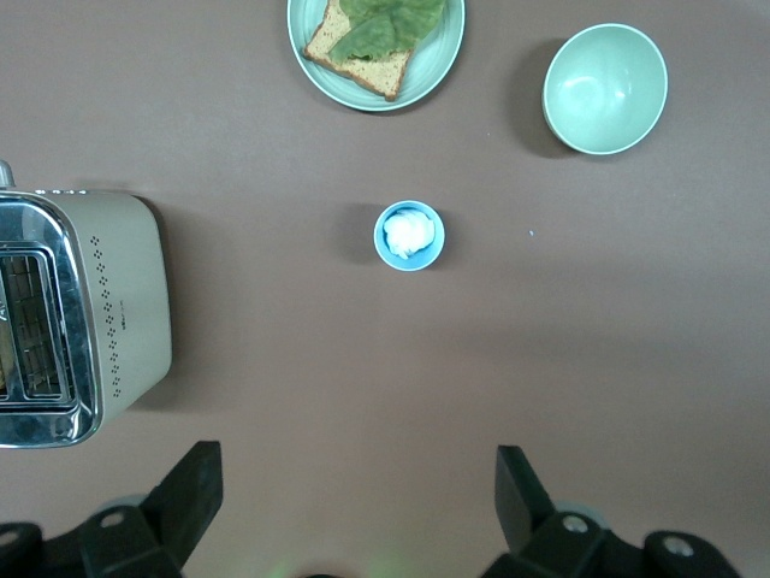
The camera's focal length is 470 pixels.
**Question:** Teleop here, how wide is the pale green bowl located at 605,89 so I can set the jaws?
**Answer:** about 13.1 cm

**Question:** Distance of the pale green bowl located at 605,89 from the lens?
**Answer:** about 54.5 cm

